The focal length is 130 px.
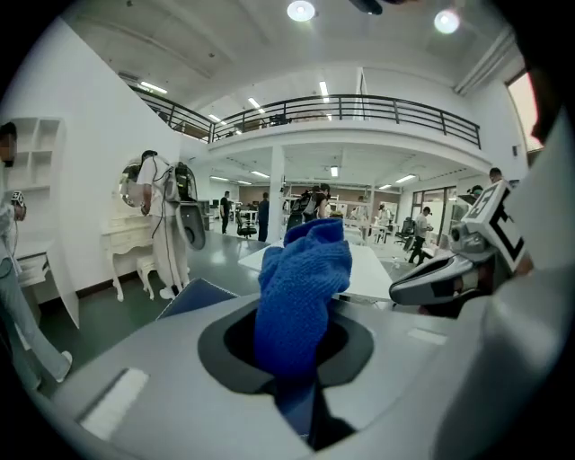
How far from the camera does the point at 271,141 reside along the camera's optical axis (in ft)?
8.910

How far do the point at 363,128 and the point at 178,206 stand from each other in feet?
10.089

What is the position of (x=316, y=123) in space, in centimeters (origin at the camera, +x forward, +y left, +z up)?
(225.0, -62.6, 207.8)

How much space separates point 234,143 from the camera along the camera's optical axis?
119.53 inches

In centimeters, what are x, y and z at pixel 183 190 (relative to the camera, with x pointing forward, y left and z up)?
(105.9, 93.4, 35.7)

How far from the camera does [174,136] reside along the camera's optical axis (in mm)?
1484

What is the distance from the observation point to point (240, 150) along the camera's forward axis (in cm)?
304.1

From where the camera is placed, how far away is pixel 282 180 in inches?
112.26

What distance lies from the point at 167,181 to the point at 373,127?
317.0 cm

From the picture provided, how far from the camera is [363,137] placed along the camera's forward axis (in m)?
2.088

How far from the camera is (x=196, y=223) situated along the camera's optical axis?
1144mm

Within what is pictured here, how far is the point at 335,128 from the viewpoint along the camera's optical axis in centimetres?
216.6

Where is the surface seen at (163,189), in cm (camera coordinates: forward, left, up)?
(87.1, 99.2, 32.4)

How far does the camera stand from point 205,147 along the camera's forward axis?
330.4cm
